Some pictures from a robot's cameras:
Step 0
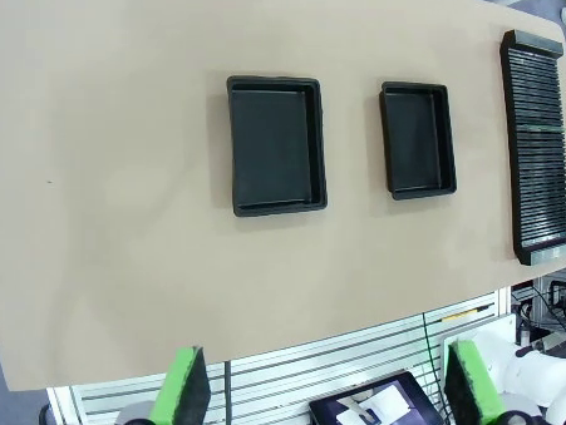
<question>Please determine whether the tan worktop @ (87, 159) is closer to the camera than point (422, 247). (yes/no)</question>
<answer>Yes.</answer>
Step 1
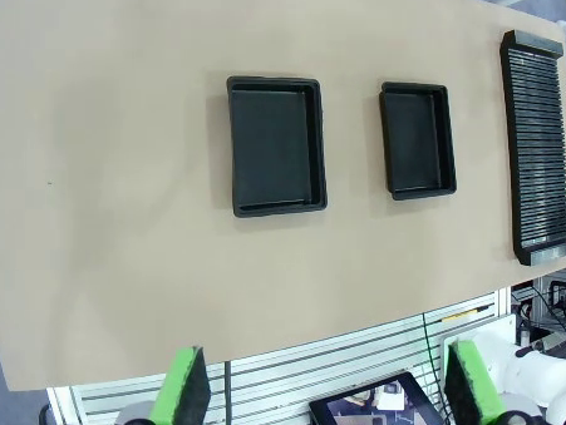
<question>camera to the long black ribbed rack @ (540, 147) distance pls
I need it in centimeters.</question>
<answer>83.5</answer>
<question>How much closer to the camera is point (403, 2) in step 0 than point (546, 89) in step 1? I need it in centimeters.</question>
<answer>12.1</answer>
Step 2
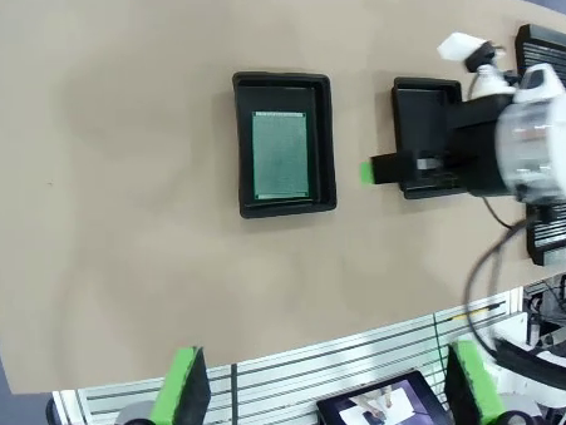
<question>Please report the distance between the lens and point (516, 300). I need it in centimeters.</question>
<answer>99.9</answer>
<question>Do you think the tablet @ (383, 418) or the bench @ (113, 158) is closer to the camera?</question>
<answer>bench</answer>
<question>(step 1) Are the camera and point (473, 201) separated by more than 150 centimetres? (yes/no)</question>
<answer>No.</answer>
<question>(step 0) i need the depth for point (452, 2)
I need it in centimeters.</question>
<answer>76.0</answer>
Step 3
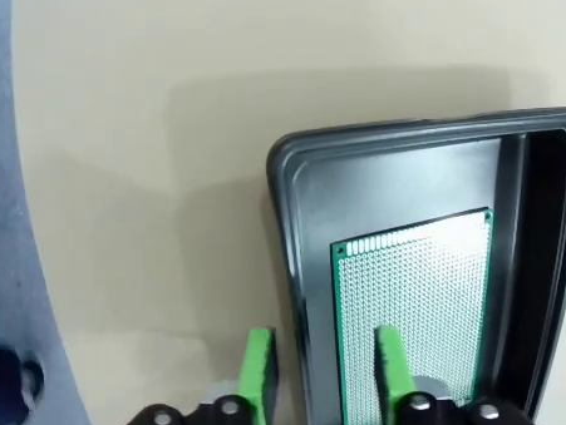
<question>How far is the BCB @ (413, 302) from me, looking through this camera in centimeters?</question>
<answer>19.5</answer>
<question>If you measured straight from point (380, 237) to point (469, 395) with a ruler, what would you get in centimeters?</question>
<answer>12.6</answer>
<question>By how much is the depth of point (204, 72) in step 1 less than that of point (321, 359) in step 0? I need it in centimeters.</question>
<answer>24.2</answer>
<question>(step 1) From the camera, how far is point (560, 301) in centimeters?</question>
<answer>193.1</answer>
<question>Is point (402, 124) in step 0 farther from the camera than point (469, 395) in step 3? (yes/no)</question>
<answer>Yes.</answer>
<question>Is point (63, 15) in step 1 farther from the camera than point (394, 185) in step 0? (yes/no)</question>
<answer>No.</answer>
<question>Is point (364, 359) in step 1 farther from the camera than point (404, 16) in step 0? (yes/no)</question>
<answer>Yes.</answer>
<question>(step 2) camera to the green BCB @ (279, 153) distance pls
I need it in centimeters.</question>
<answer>62.3</answer>
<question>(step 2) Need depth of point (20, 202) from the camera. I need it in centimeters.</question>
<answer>50.7</answer>
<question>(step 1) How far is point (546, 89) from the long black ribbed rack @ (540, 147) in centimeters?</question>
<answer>13.6</answer>
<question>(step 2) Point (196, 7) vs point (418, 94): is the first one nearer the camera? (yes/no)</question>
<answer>Yes.</answer>
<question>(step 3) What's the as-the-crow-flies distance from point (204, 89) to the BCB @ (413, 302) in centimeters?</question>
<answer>12.8</answer>
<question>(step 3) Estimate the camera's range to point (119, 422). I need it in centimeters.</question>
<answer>17.4</answer>
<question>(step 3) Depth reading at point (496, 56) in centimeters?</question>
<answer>16.9</answer>
